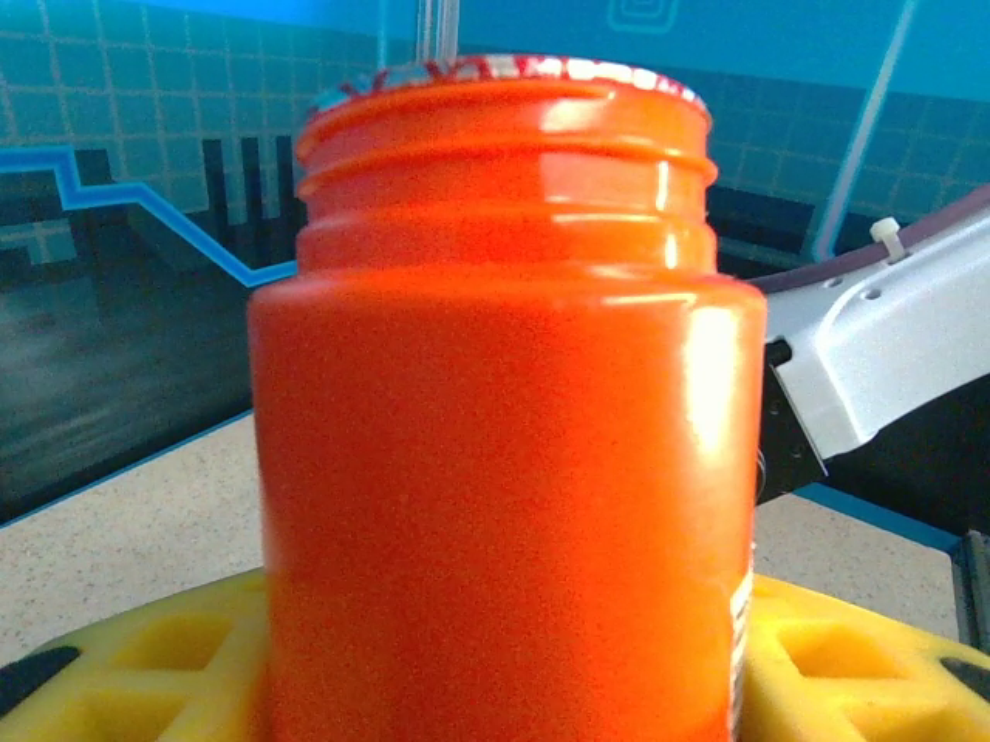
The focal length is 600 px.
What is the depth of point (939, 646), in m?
0.061
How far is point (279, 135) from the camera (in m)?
0.640
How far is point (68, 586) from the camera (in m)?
0.456
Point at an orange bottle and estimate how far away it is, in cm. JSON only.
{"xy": [495, 432], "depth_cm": 4.6}
